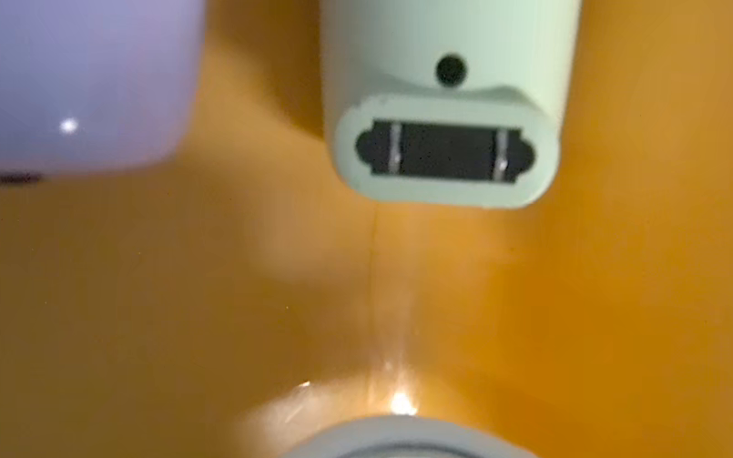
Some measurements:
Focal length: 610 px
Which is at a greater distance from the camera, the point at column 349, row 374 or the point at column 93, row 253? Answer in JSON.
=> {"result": "point at column 349, row 374"}
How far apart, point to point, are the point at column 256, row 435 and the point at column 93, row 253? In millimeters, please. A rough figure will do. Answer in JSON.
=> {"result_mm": 41}
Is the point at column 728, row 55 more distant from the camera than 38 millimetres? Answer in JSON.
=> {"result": true}
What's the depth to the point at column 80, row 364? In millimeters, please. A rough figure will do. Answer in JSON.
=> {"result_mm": 94}
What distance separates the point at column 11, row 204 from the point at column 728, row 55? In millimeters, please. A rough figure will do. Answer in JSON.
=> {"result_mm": 96}
